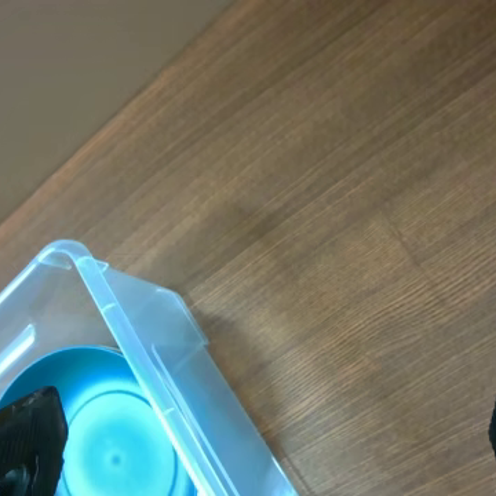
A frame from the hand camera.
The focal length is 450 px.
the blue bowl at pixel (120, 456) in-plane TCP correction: Left 14.5cm / down 24.9cm.
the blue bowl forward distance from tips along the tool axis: 19.7cm.
